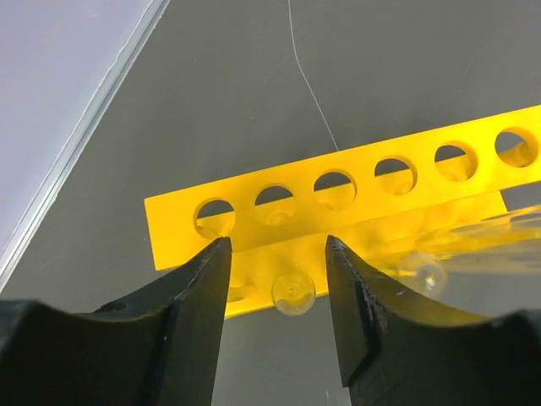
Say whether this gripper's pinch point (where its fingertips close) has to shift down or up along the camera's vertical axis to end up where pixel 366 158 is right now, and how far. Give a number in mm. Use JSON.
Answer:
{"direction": "up", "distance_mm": 43}

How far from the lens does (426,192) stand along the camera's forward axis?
0.556 feet

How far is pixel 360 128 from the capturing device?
0.893 ft

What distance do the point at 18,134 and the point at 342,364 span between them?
312 mm

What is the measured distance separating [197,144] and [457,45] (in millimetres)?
241

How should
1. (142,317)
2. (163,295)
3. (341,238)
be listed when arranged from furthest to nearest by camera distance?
(341,238) → (163,295) → (142,317)

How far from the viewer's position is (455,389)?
4.5 cm

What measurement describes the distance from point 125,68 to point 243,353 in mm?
276

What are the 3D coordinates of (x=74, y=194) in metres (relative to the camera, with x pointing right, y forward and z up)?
(-0.168, 0.275, 0.008)

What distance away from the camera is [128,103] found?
0.950 ft

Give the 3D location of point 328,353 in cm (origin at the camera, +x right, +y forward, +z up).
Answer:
(3.9, 23.8, -10.9)

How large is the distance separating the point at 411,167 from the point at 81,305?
25.7 cm

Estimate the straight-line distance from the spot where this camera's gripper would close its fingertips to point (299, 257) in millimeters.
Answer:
93

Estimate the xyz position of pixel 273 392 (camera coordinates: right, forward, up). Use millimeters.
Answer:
(-1, 235, -135)

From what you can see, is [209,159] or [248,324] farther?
[209,159]

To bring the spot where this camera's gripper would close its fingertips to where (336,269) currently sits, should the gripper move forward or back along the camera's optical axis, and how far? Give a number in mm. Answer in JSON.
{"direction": "back", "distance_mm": 31}

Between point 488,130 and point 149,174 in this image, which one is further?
point 149,174

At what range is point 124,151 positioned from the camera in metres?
0.280

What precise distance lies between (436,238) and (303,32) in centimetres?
20.9

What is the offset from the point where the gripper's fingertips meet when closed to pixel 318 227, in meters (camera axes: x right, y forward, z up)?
(0.021, 0.019, 0.007)

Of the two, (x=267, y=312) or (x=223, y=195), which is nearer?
(x=223, y=195)

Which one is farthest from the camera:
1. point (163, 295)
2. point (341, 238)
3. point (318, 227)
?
point (341, 238)

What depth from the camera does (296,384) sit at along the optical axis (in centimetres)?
23.5

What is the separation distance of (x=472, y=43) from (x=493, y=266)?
190 mm

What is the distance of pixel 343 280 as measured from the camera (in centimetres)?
10.3

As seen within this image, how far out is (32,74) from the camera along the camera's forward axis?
26.6 centimetres

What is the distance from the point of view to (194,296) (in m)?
0.088
